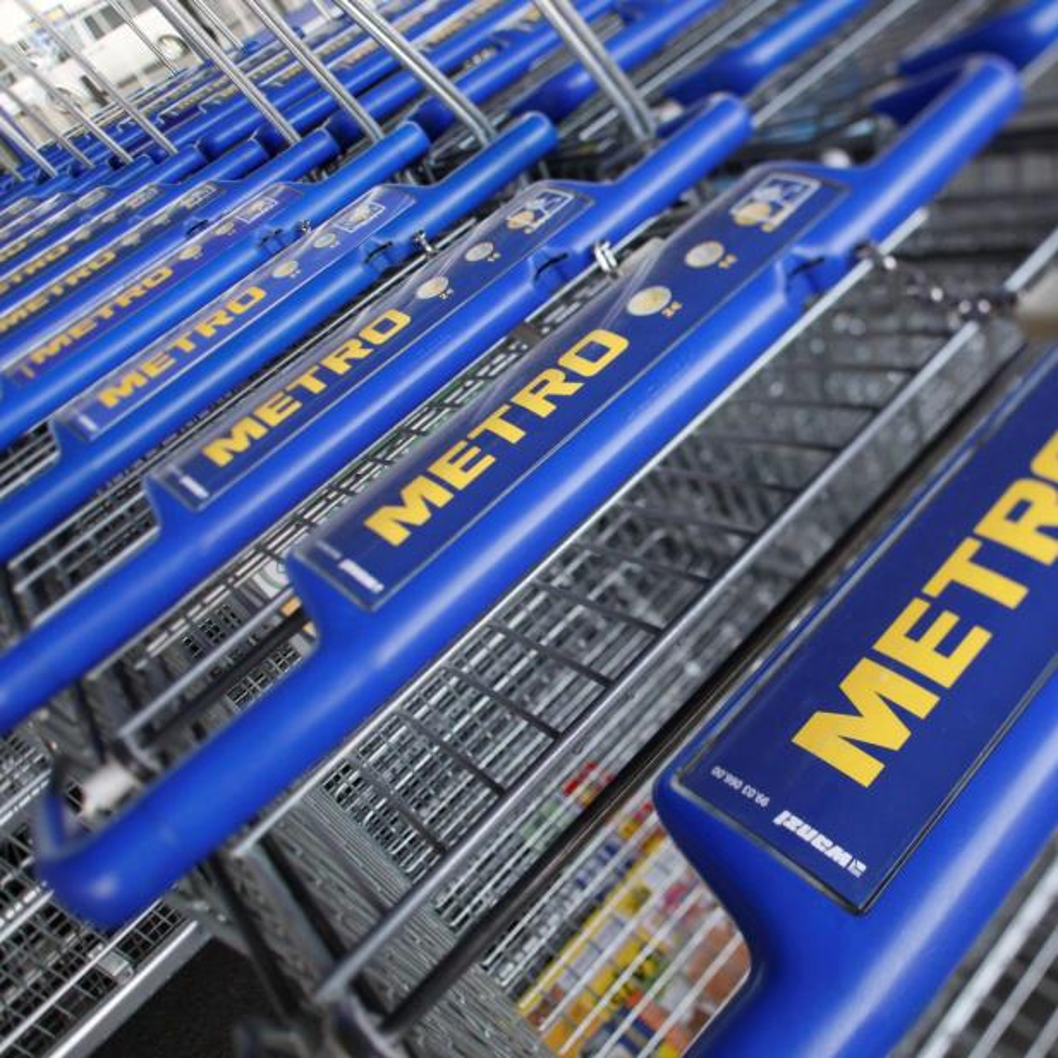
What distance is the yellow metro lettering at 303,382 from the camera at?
65.5 cm or so.

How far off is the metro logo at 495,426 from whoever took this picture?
58.0 cm or so.

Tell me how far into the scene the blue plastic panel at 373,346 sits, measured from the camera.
66.3 cm.

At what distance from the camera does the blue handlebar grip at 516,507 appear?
I'd say 54.6 cm.

